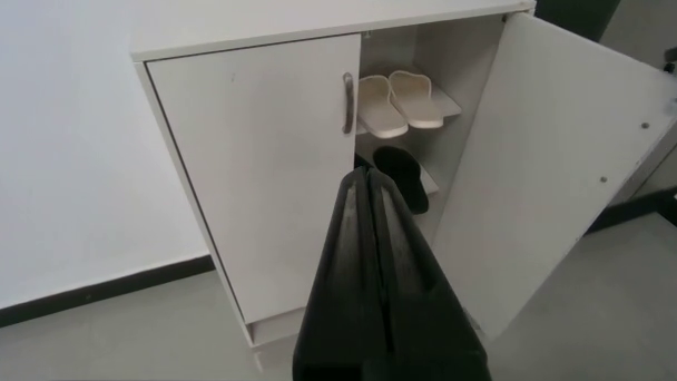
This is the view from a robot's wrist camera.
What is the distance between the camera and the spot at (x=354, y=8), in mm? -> The spot at (x=354, y=8) has a depth from the camera of 418 mm.
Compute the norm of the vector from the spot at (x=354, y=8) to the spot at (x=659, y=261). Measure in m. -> The distance from the spot at (x=354, y=8) to the spot at (x=659, y=261) is 1.199 m.
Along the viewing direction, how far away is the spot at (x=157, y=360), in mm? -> From where the picture was taken, the spot at (x=157, y=360) is about 836 mm away.
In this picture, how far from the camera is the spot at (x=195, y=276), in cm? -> The spot at (x=195, y=276) lies at roughly 97.8 cm from the camera.
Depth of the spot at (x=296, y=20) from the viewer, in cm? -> Seen from the camera, the spot at (x=296, y=20) lies at a depth of 39.3 cm.
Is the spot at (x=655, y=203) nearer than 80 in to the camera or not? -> Yes
